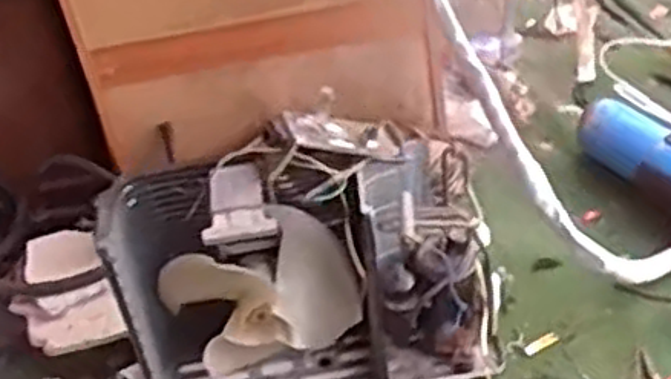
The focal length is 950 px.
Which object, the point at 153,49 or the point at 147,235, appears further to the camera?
the point at 153,49

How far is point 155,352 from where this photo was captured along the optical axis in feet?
6.668

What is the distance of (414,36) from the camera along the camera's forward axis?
249.2 cm

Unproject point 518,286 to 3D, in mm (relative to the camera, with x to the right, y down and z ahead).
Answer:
(442, 233, 2261)

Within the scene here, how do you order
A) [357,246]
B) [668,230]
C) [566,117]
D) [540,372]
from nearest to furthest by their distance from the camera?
[357,246] → [540,372] → [668,230] → [566,117]

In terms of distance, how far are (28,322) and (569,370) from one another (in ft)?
4.343

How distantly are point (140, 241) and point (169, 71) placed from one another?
797 millimetres

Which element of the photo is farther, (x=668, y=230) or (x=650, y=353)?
(x=668, y=230)

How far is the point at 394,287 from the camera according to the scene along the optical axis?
1.974m

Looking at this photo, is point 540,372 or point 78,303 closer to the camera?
point 540,372

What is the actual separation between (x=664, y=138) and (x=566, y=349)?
678 mm

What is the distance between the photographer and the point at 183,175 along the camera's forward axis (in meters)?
1.901

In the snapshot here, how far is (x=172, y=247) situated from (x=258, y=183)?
229 mm

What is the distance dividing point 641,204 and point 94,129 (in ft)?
5.015

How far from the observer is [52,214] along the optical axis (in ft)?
9.227

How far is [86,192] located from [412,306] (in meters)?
1.282

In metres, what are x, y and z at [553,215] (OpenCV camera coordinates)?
(0.485, 0.058, 2.090)

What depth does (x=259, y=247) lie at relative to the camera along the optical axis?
6.245 ft

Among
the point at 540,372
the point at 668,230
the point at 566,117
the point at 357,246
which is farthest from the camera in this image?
the point at 566,117

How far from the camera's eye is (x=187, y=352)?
210.1 centimetres

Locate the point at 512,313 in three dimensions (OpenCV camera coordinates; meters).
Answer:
(0.416, 0.292, 2.198)

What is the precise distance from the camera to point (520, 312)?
7.254ft

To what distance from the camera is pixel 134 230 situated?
1.889 meters
